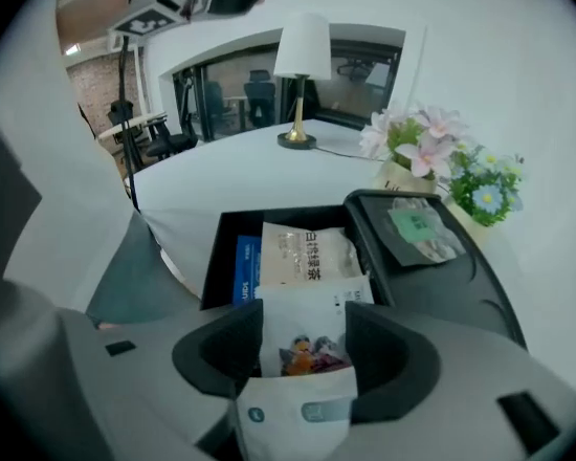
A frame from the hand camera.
Input: Say the depth of the flowers at (435,153). Give it in centimetres. Tell me briefly.
Output: 14.0 centimeters from the camera.
Input: Where along the depth axis is the green label at (422,228), counting from the camera, in centimetres? Tell me briefly.
Output: That's 11.6 centimeters.
Input: Please report the distance between the lens and the black box at (278,215). Give it in centimetres. Tell me briefly.
Output: Somewhere near 15.8 centimeters.
Input: Distance from the blue packet at (245,270) to the flowers at (435,153), in centimetres? Tell me briefly.
Output: ~26.3 centimeters
Input: What's the depth to the beige packet at (309,253), in centimetres? Tell me briefly.
Output: Maybe 14.3 centimeters.
